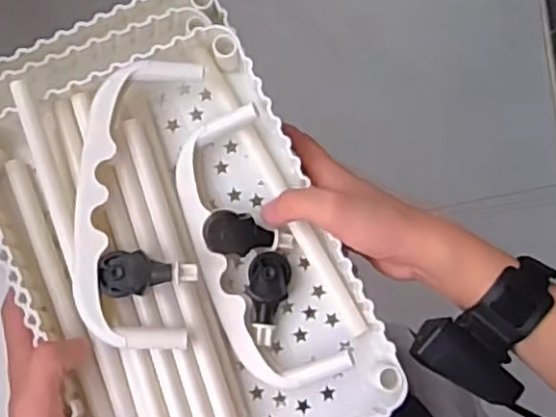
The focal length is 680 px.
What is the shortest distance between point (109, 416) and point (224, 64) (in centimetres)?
24.9

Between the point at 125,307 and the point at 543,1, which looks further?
the point at 543,1

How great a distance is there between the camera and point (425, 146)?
1825mm

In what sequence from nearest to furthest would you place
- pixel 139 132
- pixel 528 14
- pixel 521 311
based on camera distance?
pixel 521 311 → pixel 139 132 → pixel 528 14

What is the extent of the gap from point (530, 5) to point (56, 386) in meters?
1.537

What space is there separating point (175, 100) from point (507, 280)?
0.849 ft

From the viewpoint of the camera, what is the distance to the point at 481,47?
1.706 m

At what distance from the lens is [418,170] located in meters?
1.849

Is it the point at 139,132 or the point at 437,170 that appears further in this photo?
the point at 437,170

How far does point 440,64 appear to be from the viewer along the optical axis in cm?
178.3

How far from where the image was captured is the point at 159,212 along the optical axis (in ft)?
1.506

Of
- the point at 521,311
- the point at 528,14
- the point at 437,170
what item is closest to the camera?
the point at 521,311

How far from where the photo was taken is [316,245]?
1.535ft

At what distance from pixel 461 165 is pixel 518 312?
1.418 m

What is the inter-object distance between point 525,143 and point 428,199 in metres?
0.309

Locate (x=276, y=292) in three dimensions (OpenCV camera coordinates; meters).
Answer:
(-0.001, 0.056, 0.453)

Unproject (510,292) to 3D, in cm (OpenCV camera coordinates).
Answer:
(14.3, 5.2, 41.4)

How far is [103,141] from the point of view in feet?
1.459

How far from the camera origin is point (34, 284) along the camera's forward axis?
459 millimetres

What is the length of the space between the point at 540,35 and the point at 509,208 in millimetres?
440

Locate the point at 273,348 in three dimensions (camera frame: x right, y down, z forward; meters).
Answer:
(-0.003, 0.094, 0.462)

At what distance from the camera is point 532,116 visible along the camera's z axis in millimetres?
1658

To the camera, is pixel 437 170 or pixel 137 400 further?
pixel 437 170
